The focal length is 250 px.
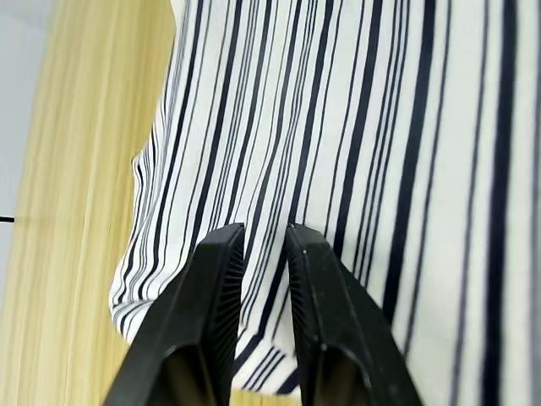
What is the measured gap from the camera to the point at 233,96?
0.490ft

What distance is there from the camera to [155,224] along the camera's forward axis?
0.554ft

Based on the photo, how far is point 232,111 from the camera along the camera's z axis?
149 millimetres

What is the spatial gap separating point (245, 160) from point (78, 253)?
0.945 ft

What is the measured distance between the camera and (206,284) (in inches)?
2.42

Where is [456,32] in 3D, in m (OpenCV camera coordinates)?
(0.057, -0.057, 0.079)

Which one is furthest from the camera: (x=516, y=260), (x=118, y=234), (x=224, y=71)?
(x=118, y=234)

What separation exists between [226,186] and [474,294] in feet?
0.369

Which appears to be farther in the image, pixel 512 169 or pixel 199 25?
pixel 199 25

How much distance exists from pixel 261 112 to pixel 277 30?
4.0cm

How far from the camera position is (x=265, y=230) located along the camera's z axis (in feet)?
0.382

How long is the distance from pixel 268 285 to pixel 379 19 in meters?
0.114

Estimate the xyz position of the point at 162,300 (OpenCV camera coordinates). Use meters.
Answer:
(-0.026, 0.020, 0.060)

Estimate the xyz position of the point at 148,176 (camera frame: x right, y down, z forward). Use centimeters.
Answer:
(-9.0, -2.9, 18.5)

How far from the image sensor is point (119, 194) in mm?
250

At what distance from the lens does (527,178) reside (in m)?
0.068

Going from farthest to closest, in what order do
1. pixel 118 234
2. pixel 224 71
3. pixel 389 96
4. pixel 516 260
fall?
pixel 118 234, pixel 224 71, pixel 389 96, pixel 516 260

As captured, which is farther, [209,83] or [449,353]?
[209,83]

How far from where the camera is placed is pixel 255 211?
0.122 meters

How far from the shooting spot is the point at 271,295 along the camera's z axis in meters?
0.112

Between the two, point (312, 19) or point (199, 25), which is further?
point (199, 25)

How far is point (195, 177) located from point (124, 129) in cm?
16.4

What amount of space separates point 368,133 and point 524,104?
0.138ft
